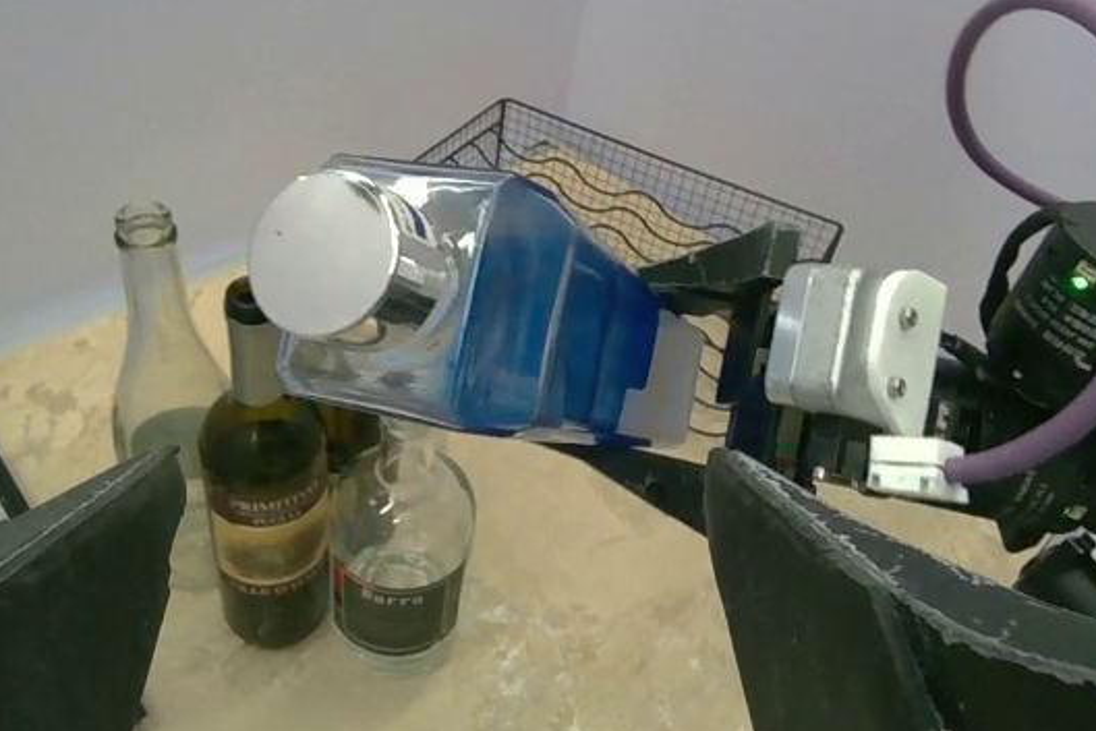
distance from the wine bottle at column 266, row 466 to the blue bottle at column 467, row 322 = 34.0 centimetres
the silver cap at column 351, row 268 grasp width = 3.9 centimetres
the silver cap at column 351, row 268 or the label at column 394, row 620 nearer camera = the silver cap
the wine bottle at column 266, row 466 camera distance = 49.8 centimetres
